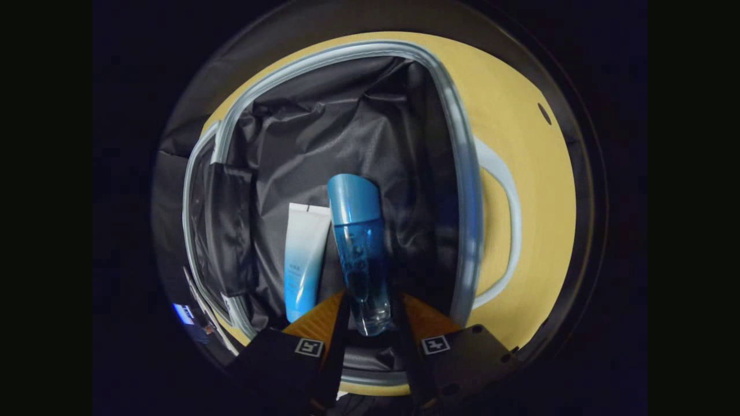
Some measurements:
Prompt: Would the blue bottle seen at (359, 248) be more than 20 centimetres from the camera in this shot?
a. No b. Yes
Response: a. No

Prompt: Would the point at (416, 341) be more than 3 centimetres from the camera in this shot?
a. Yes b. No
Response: a. Yes

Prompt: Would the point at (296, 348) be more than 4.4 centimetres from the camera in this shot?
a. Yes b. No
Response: a. Yes

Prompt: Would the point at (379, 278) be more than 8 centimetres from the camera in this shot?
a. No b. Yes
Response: b. Yes

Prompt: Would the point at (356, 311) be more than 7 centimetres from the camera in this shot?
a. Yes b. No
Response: a. Yes

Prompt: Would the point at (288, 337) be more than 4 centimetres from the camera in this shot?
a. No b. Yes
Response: b. Yes

